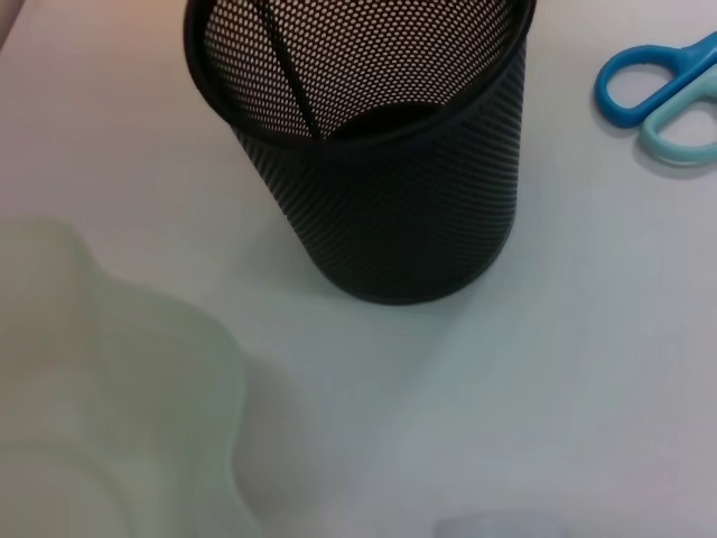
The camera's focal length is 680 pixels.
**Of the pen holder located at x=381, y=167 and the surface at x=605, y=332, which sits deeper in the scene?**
the surface at x=605, y=332

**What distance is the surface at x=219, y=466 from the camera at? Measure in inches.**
7.0 in

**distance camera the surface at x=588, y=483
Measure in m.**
0.206 m

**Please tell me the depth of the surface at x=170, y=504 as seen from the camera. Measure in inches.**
8.9 in

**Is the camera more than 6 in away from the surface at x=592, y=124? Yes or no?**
yes

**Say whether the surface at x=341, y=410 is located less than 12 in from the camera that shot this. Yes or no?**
yes

